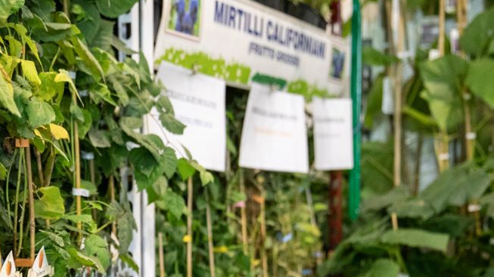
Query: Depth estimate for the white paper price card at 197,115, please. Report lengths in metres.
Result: I'd say 2.240m.
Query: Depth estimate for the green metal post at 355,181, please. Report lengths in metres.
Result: I'd say 3.158m.
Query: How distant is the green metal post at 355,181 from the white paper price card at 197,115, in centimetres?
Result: ~106.8cm
